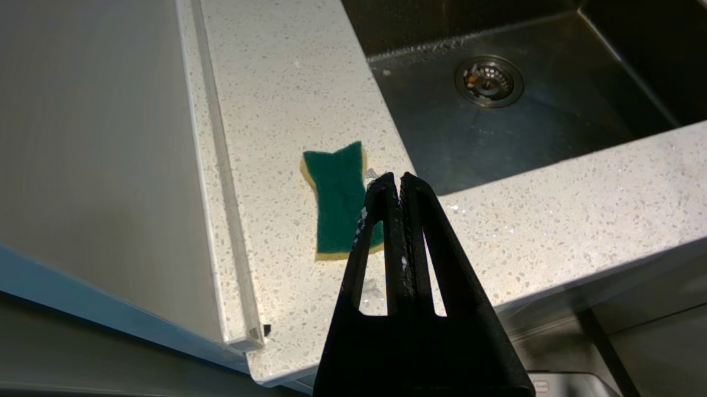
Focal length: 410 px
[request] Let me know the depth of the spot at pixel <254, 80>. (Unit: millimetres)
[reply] ~405 mm.
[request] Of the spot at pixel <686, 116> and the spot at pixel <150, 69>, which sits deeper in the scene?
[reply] The spot at pixel <686, 116>.
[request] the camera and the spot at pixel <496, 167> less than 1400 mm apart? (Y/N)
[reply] Y.
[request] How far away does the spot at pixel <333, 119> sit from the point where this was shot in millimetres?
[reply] ~380 mm.
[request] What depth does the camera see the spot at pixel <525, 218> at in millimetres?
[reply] ~329 mm.
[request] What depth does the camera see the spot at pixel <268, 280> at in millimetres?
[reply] ~311 mm.
